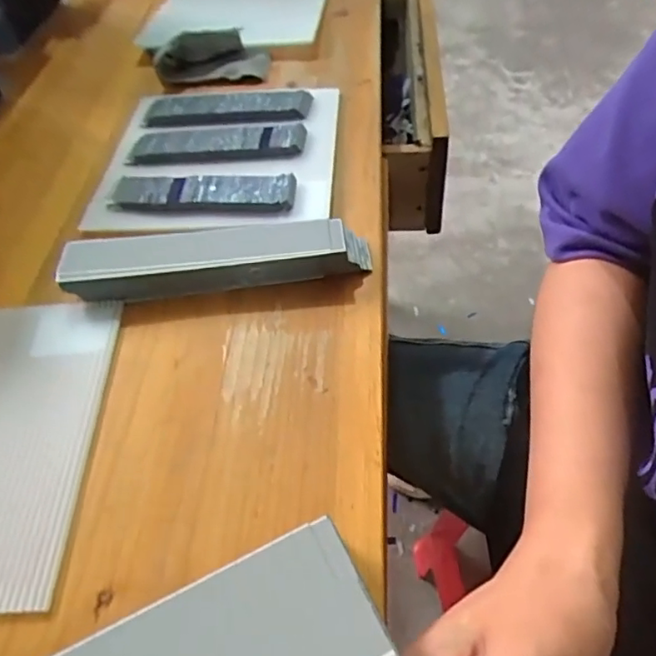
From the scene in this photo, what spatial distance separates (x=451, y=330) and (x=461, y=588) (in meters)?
0.609

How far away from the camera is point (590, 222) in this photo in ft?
1.072

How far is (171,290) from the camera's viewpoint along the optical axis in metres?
0.319

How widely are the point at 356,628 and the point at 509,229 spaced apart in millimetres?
1365

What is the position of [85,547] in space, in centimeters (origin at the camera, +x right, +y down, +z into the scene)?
(-10.1, 9.1, 23.9)

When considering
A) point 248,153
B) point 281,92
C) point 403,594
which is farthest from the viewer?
point 403,594

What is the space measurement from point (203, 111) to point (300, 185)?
12.0cm

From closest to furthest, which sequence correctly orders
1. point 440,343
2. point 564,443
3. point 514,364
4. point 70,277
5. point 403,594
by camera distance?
point 564,443, point 70,277, point 514,364, point 440,343, point 403,594

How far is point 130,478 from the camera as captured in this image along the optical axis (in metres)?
0.256

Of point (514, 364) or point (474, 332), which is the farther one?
point (474, 332)

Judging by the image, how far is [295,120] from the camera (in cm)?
41.4

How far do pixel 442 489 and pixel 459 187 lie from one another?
113.6 centimetres

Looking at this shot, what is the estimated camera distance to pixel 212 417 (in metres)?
0.273

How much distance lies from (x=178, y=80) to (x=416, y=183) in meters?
0.236

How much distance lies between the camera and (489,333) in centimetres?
129.4

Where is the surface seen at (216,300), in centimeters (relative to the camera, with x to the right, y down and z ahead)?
(-6.2, -1.5, 32.0)

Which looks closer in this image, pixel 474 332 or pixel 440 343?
pixel 440 343

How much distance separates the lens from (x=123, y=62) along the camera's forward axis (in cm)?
48.9

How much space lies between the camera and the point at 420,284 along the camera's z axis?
1356 millimetres

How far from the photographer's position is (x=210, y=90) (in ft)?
1.503

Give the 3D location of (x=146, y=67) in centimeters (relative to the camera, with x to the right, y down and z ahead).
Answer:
(-15.3, -22.0, 48.6)

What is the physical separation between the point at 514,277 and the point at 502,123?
2.040 ft

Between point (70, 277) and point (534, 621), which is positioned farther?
point (70, 277)
